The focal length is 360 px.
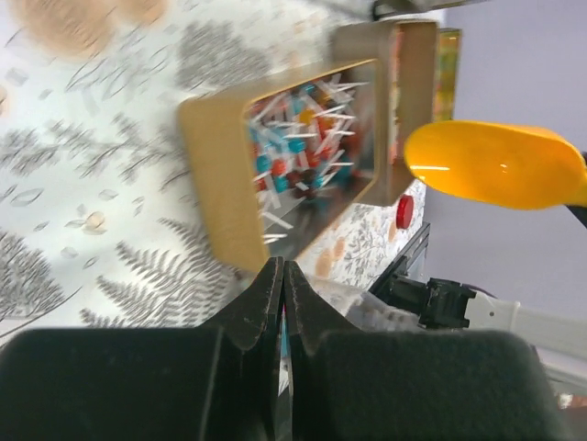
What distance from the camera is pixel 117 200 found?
0.186m

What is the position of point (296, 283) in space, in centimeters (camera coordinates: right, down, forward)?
(0.3, 1.9, 11.2)

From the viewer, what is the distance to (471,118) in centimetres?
74.0

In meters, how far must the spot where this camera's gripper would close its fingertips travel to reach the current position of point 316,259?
0.249

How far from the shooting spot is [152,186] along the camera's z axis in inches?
7.95

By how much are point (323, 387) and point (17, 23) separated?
17.7 cm

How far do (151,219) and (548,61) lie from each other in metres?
0.770

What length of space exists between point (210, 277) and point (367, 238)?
0.318m

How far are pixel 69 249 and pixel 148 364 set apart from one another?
0.165 m

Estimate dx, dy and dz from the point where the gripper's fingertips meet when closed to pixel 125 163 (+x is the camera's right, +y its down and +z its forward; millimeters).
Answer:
(-82, -49, 36)

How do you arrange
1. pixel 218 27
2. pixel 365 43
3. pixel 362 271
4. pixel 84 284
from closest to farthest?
pixel 84 284, pixel 218 27, pixel 365 43, pixel 362 271

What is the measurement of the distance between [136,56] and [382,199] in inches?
10.84

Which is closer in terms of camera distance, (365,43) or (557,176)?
(557,176)

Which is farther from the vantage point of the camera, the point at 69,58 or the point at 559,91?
the point at 559,91

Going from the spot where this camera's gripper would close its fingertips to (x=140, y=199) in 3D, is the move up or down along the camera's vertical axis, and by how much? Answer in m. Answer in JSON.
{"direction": "up", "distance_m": 0.031}

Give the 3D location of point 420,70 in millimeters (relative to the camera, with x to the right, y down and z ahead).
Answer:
(175, -200, 466)

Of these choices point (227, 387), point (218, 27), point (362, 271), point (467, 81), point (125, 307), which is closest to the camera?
point (227, 387)

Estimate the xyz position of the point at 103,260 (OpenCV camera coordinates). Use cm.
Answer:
(-9.4, 1.9, 18.5)

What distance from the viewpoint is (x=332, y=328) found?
0.079 meters

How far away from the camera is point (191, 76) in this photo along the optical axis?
0.211m

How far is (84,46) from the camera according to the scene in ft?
0.522

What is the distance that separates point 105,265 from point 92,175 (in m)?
0.047

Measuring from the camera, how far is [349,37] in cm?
32.9

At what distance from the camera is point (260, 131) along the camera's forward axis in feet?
0.857

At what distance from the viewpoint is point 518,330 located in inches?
19.83

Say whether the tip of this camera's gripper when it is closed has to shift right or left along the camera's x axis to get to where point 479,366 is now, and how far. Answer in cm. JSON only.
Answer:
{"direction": "right", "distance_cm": 1.8}

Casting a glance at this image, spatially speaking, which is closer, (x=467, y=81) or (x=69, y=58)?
(x=69, y=58)
